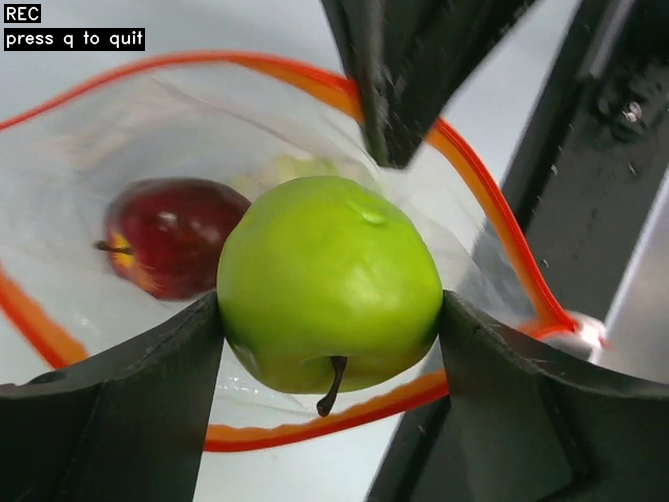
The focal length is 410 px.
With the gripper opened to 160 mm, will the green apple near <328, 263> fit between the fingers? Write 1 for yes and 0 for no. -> 1
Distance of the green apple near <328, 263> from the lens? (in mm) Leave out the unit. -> 114
